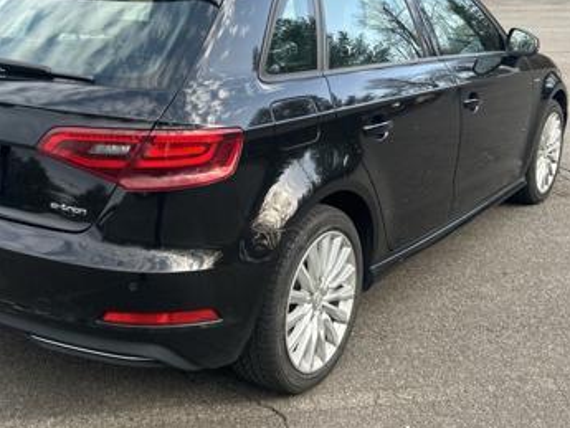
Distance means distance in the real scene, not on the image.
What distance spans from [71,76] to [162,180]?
531mm

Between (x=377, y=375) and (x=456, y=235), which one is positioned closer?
(x=377, y=375)

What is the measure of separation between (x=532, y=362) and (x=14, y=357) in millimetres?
2240

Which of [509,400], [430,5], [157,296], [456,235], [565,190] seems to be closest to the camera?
[157,296]

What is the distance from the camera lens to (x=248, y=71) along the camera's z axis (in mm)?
2903

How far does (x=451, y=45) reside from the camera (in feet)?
13.9

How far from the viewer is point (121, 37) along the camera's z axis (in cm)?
290

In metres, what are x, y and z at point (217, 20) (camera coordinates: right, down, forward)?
(-0.24, -0.69, 2.90)

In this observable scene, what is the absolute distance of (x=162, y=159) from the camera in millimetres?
2626

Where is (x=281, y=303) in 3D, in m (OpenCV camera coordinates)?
(-0.01, 0.33, 3.02)

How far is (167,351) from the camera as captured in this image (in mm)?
2767

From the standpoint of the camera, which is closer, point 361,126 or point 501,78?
point 361,126

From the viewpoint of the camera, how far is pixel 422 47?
397 centimetres

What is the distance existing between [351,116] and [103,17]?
1.04m

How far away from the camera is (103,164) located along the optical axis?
2640mm

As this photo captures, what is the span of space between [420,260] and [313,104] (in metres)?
1.88

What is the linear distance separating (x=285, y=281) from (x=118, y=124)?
0.85 meters

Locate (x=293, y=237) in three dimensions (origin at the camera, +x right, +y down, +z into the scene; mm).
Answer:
(29, 85, 3004)

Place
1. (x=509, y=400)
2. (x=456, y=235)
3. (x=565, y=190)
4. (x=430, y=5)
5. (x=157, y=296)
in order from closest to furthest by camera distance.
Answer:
1. (x=157, y=296)
2. (x=509, y=400)
3. (x=430, y=5)
4. (x=456, y=235)
5. (x=565, y=190)

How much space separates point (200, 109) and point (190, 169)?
0.20m

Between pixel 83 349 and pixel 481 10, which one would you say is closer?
pixel 83 349

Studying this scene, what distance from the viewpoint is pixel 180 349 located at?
2.79 meters

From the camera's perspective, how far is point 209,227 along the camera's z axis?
107 inches
